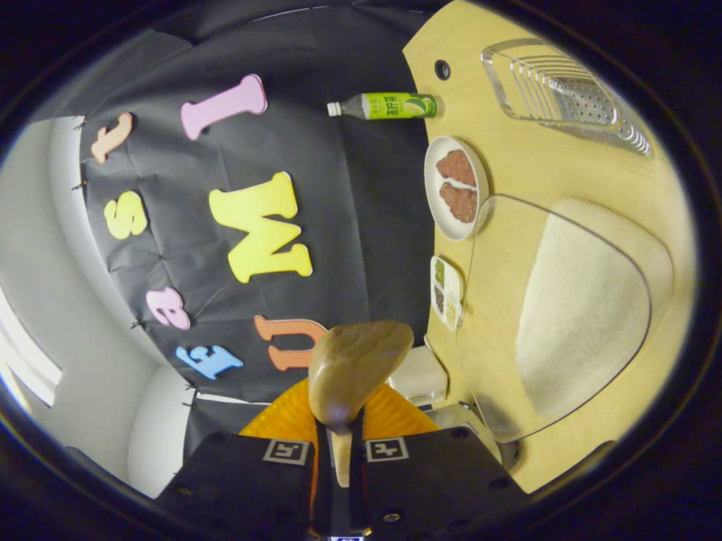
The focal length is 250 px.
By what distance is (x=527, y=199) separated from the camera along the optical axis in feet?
0.747

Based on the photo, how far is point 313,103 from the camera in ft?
1.588

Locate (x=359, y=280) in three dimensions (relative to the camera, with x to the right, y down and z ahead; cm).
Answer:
(-0.3, 3.5, 73.9)

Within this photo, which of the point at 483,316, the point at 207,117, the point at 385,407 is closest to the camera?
the point at 385,407

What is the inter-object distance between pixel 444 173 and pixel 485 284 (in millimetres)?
232

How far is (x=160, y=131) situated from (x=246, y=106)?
0.331m

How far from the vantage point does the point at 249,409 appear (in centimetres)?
95.5

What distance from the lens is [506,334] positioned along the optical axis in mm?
307

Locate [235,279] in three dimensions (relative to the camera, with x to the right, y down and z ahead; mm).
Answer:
(-416, 31, 735)

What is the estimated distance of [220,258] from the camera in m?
0.698

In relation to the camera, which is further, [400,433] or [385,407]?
[385,407]

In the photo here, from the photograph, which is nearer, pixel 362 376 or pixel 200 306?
pixel 362 376

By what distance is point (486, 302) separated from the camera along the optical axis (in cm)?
37.0

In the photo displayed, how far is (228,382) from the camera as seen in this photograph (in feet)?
3.113

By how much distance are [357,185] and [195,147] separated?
0.509 meters

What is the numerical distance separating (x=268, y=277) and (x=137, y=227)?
579 mm

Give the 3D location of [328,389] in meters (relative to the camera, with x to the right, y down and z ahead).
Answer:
(-0.010, 0.046, 0.074)

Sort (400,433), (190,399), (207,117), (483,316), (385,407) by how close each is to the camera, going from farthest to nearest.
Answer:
1. (190,399)
2. (207,117)
3. (483,316)
4. (385,407)
5. (400,433)

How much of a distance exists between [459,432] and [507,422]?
35.0 centimetres

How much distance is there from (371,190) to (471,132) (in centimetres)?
35.8

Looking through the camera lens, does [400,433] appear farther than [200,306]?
No

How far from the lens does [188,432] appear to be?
0.789 metres

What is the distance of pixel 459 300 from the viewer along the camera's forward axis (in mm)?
465
